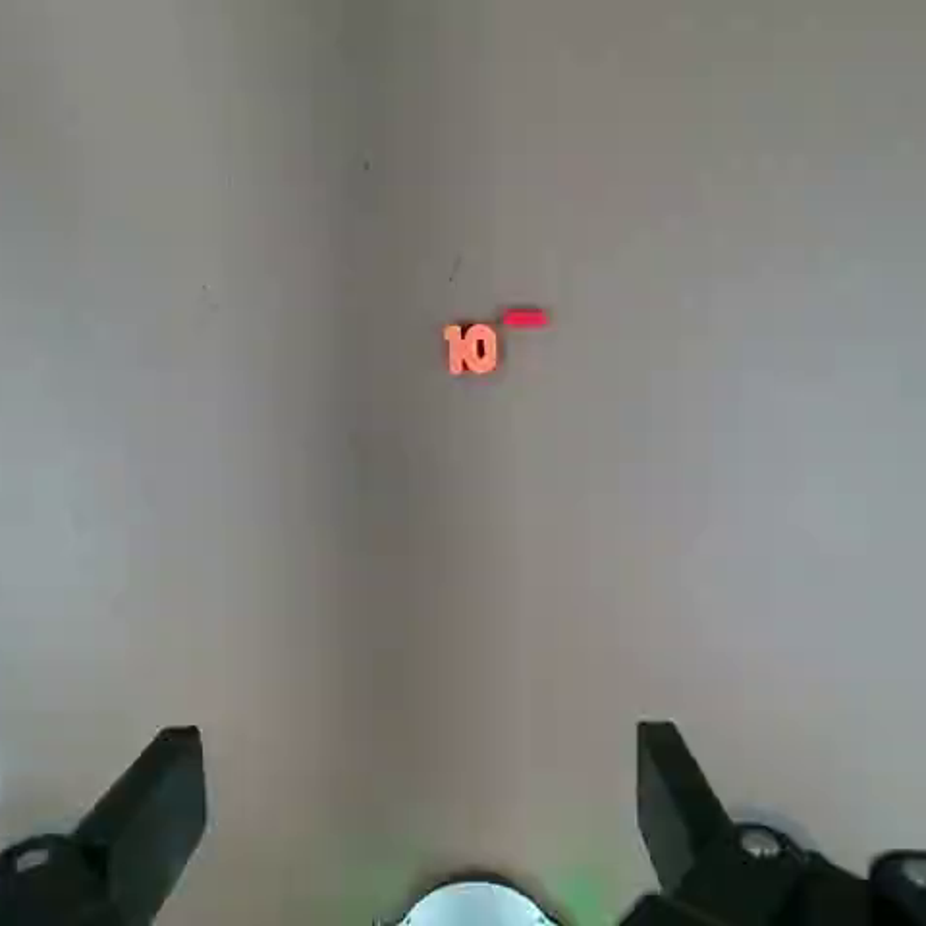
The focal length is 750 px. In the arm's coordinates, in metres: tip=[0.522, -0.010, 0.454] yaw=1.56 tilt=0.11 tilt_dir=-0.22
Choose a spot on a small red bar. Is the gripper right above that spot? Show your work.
Small red bar: at (523, 317)
Going straight down, the gripper lands at: (471, 407)
Gap right in the image ≈ 0.040 m
Gap up in the image ≈ 0.070 m
Image right, in the arm's axes = (cos(yaw), sin(yaw)) = (cos(1.56), sin(1.56)) = (0.011, 1.000)
Image up, in the arm's axes = (-sin(yaw), cos(yaw)) = (-1.000, 0.011)
Move = gap right × image right + gap up × image up = 0.040 × (0.011, 1.000) + 0.070 × (-1.000, 0.011) = (-0.070, 0.041) m
Goal = tip + move = (0.522, -0.010) + (-0.070, 0.041) = (0.452, 0.031) m
Distance to move = √((-0.070)² + 0.041²) = 0.081 m
Lined up (within 0.02 m)? 0.081 ≥ 0.02, so no
